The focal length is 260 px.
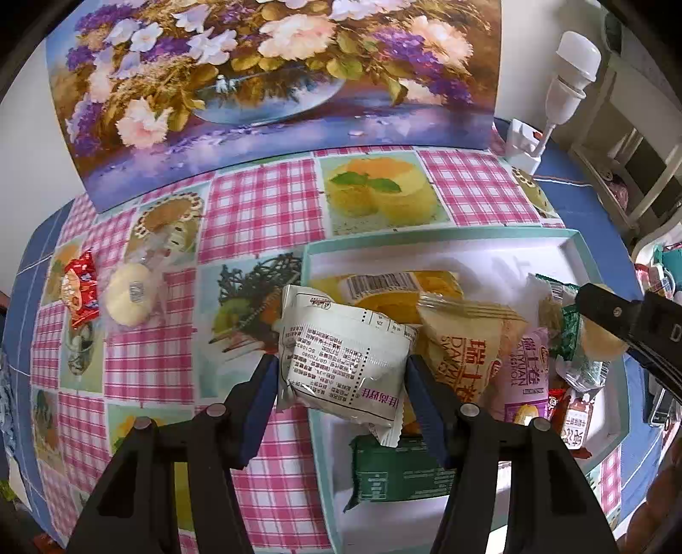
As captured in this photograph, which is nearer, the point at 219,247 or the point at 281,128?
the point at 219,247

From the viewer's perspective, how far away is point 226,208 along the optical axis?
24.7 cm

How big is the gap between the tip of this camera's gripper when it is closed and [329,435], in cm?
6.9

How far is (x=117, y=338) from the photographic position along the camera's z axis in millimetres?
192

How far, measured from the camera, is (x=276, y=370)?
0.352ft

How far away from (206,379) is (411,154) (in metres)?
0.317

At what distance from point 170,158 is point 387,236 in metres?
0.285

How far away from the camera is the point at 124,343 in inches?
7.49

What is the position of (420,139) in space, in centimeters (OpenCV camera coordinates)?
(9.9, -19.0, 27.4)

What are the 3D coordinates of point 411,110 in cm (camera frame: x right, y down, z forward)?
(8.3, -21.3, 24.3)

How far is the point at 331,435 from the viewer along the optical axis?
0.523 feet

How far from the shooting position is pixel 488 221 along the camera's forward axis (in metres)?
0.231

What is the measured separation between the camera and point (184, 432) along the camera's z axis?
0.064 metres

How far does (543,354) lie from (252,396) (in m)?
0.180

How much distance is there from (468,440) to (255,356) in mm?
161

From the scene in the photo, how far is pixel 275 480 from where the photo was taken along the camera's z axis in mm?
148

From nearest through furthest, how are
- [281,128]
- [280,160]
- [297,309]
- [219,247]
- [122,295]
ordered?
[297,309], [122,295], [219,247], [281,128], [280,160]

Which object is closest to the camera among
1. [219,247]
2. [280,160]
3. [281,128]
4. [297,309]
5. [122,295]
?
[297,309]

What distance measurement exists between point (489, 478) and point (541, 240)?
257mm

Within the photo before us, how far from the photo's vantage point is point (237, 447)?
0.203 feet

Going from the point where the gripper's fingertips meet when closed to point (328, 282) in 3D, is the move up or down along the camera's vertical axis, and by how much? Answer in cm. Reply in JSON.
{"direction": "up", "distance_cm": 4.2}

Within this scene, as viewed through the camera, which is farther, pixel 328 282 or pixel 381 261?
pixel 381 261

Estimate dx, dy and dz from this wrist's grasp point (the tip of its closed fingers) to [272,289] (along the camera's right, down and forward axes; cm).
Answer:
(-5.5, -3.8, 7.8)

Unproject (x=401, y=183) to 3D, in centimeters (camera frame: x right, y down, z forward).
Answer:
(6.5, -11.5, 25.3)

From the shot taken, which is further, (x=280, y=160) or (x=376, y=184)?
(x=280, y=160)

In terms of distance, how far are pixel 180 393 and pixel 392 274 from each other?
0.190 m

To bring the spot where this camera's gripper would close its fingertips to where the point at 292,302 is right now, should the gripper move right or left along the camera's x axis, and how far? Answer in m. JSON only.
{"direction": "left", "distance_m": 0.023}
